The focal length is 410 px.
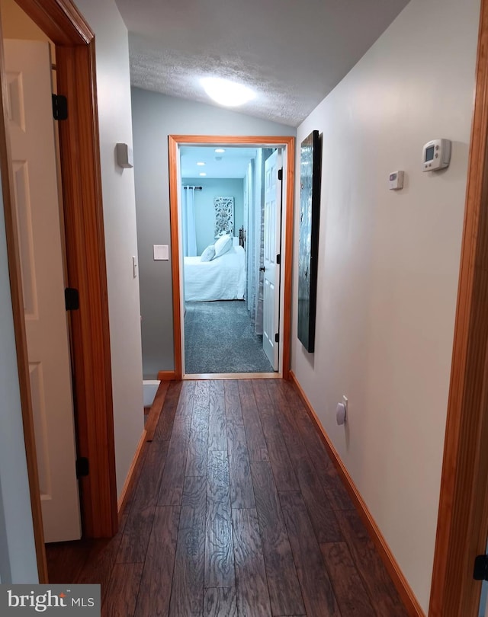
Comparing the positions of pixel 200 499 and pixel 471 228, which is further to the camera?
pixel 200 499

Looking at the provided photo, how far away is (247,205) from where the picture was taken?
6445 mm

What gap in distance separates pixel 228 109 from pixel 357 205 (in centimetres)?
186

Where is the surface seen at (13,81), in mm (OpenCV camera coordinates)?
(-821, -810, 1466)

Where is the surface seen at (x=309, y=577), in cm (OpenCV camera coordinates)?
(25, 104, 159)

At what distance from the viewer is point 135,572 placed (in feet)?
5.29

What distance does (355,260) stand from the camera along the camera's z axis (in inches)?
80.7

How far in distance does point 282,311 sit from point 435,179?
2.41 meters

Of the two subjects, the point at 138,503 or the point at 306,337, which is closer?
the point at 138,503

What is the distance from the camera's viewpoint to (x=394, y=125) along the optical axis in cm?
161

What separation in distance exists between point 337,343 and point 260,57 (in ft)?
5.26

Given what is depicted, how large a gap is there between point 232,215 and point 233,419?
7420 millimetres

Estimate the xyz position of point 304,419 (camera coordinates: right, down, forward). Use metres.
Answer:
(0.43, 0.80, 2.95)

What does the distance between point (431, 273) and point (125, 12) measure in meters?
1.85

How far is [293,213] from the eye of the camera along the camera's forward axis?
11.4ft

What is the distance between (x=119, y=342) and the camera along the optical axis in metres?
1.98

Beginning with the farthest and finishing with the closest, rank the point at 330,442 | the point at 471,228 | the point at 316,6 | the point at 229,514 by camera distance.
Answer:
the point at 330,442 > the point at 229,514 > the point at 316,6 > the point at 471,228

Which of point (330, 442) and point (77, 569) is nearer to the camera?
point (77, 569)

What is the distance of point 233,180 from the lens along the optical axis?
9.63 m

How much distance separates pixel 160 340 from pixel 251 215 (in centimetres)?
276

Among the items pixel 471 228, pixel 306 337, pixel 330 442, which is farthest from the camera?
pixel 306 337

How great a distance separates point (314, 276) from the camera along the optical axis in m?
2.80

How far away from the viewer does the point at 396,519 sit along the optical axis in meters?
1.59
